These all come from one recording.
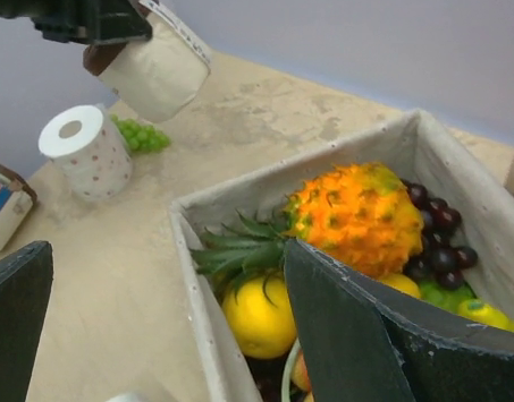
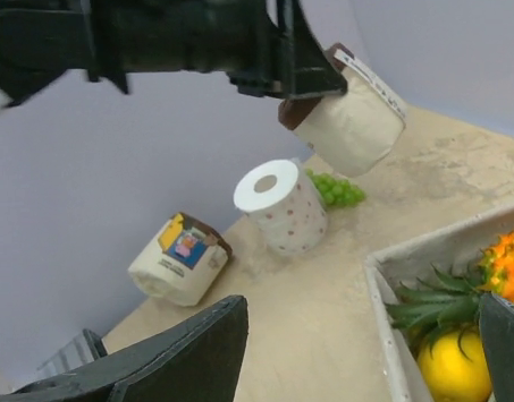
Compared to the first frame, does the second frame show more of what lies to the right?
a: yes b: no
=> b
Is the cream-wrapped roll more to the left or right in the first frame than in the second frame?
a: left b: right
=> a
